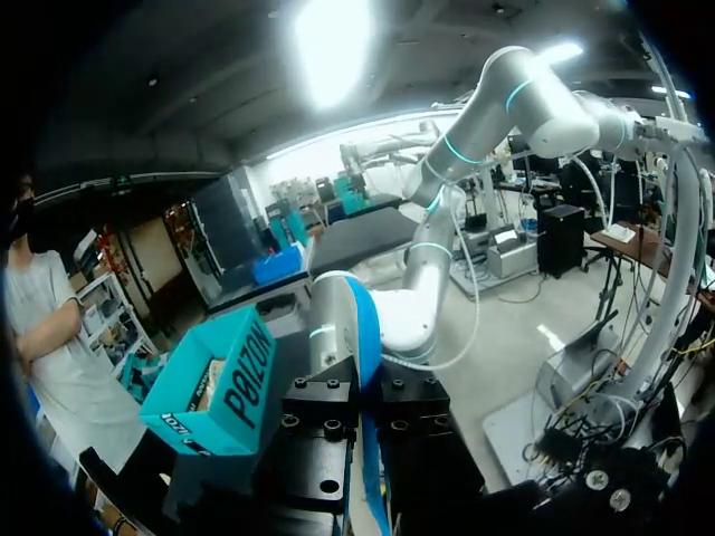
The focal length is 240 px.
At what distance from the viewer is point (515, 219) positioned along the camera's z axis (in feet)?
6.824

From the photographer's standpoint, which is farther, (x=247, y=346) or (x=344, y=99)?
(x=344, y=99)

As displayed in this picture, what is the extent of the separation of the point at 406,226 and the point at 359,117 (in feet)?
15.804

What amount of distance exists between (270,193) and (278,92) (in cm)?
304.5

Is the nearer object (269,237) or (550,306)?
(550,306)

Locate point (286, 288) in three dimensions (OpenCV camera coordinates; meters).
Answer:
(-0.489, 0.070, 1.349)

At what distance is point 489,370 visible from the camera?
3.689ft

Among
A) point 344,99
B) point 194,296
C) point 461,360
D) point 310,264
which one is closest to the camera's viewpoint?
point 461,360

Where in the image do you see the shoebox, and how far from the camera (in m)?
(225, 385), 0.361 m

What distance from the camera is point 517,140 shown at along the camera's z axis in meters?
1.510

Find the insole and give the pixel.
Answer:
[363,336]

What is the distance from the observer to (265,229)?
1.908 metres

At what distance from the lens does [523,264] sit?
1677 mm

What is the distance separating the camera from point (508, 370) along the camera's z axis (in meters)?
1.067

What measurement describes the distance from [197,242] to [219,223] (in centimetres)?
251.0

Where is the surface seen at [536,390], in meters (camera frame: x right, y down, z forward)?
(0.791, 0.533, 0.802)

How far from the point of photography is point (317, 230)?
7.594ft

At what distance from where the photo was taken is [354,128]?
508.3cm

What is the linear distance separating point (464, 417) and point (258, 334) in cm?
98.6
